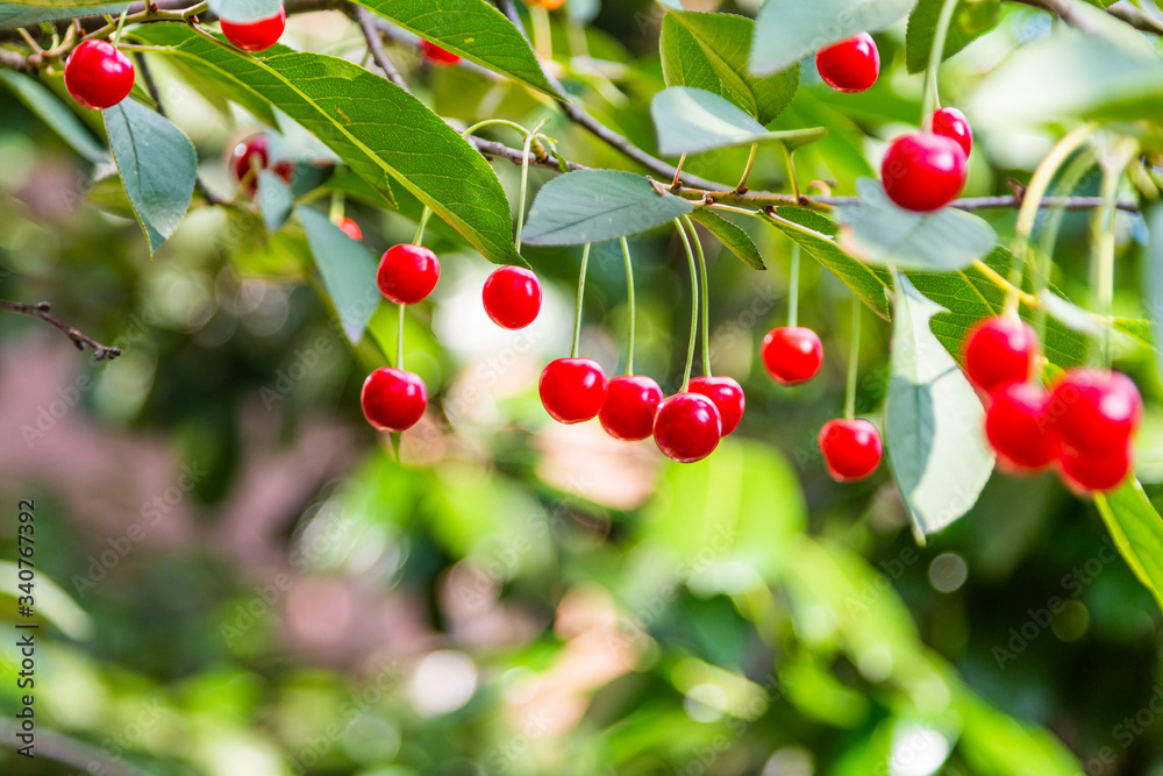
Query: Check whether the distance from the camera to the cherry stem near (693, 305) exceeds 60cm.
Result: no
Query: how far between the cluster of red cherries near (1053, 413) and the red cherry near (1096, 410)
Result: ~0.8cm
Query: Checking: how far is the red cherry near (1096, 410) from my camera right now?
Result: ~21.1cm
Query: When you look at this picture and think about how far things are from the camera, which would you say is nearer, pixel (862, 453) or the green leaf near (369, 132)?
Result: the green leaf near (369, 132)
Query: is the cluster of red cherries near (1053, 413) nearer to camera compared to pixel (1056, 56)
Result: no
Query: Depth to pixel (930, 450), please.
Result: ~23.4cm
